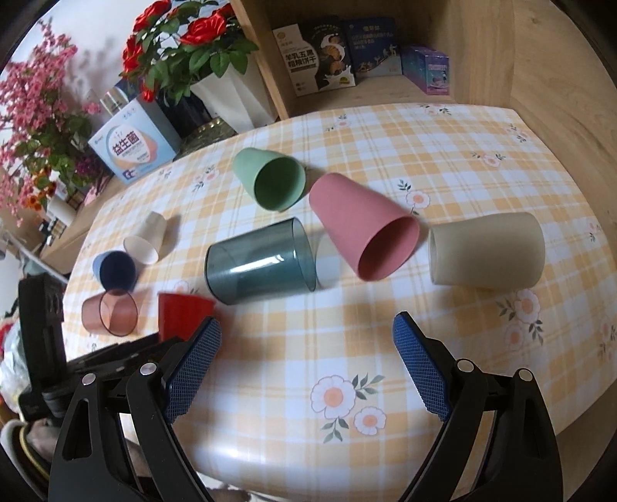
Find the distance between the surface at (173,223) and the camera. The depth is 362 mm.
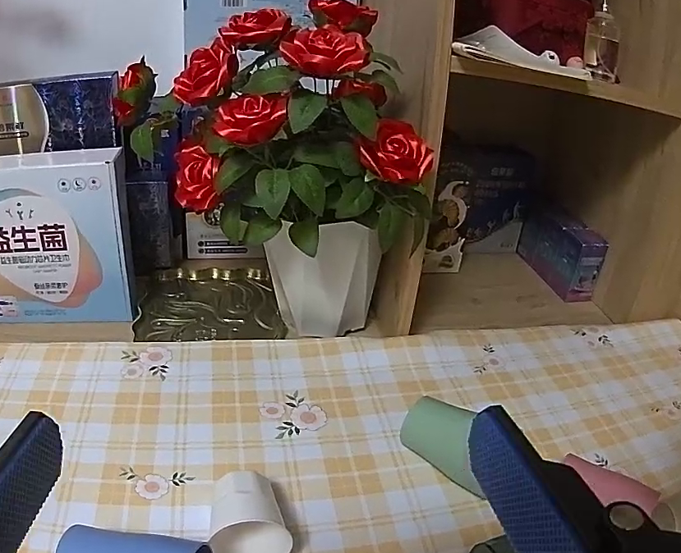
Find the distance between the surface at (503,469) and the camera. The depth is 97 mm.
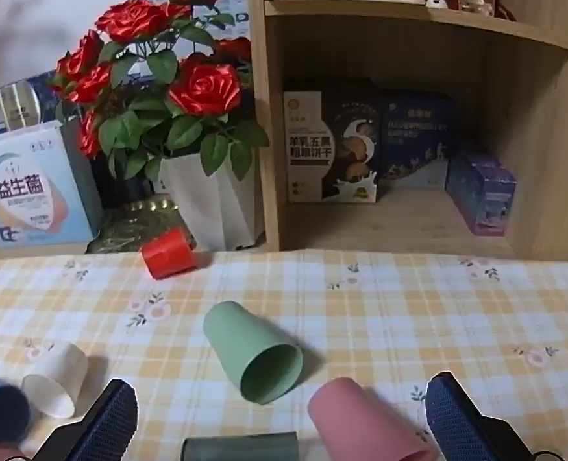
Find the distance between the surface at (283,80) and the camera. The depth is 705 mm.
